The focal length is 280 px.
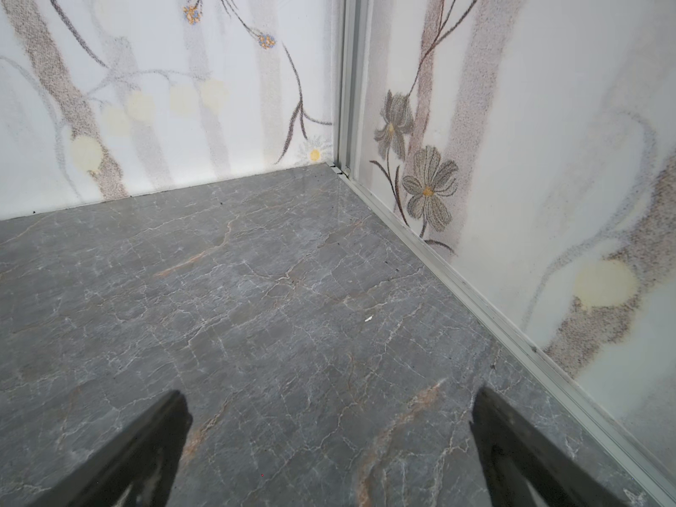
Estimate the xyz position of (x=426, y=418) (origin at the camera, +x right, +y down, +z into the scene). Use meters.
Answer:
(0.062, 0.109, 0.209)

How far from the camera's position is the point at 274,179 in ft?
1.502

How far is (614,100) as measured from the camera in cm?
21.4

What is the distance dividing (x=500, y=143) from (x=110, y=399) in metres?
0.397

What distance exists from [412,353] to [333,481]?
4.28 inches

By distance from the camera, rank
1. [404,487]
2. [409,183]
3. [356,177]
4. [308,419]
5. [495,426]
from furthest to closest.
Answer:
[356,177], [409,183], [308,419], [404,487], [495,426]

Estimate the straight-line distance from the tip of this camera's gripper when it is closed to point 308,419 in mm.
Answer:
124

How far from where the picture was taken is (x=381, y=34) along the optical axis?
0.394m

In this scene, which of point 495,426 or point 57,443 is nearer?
point 495,426

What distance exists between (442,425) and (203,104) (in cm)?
47.6

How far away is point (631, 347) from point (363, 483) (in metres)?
0.225

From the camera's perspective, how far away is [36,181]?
1.225 ft

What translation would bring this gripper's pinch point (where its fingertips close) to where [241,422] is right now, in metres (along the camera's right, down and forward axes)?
(-0.063, 0.061, 0.102)

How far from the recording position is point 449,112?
0.335 m

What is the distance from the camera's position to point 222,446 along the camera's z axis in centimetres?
18.7

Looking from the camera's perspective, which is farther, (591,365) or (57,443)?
(591,365)

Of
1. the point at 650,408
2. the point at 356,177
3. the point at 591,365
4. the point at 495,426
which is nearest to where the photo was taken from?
the point at 495,426

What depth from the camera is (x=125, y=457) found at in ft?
0.229

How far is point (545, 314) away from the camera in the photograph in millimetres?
285

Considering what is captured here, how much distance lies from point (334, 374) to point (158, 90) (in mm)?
425

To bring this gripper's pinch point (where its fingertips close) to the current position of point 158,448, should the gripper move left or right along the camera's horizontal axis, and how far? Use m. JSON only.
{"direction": "left", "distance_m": 0.048}

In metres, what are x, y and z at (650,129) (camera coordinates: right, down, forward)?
(0.210, -0.079, 0.202)

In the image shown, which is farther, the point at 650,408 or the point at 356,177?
the point at 356,177

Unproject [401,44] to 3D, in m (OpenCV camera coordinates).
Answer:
(0.082, -0.254, 0.371)

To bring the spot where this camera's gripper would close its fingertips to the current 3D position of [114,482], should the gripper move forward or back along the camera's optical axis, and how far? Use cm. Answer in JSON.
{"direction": "back", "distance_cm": 3.0}

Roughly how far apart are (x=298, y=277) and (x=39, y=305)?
0.815 feet

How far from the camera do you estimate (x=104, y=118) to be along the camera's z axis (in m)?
0.374
